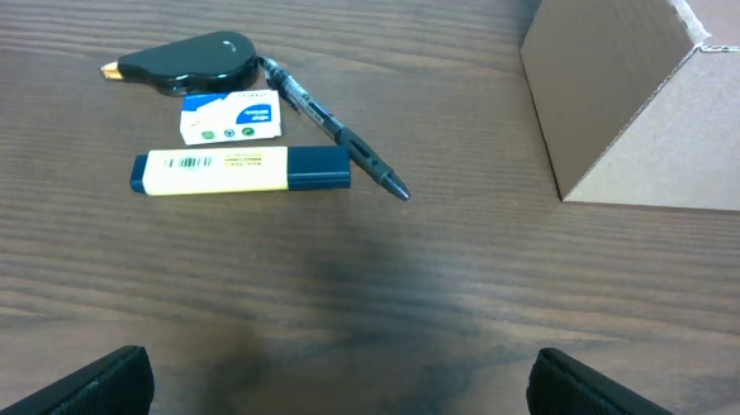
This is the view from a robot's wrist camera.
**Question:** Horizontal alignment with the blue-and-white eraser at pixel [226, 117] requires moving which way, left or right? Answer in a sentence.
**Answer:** In the photo, the blue-and-white eraser at pixel [226, 117] is found to the left of the gripper.

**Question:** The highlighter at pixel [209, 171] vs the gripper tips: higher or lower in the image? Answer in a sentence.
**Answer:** The highlighter at pixel [209, 171] is higher in the image.

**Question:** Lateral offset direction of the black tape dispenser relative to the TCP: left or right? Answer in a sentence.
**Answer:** The side of the gripper that the black tape dispenser is on is the left.

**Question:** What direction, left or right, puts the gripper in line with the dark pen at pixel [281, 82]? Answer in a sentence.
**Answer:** Horizontally, the dark pen is offset from the gripper to the left.

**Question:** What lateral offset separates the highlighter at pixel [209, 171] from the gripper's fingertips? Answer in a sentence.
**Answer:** Centering the tool tip on the highlighter at pixel [209, 171] calls for a sideways translation of 66 millimetres left.

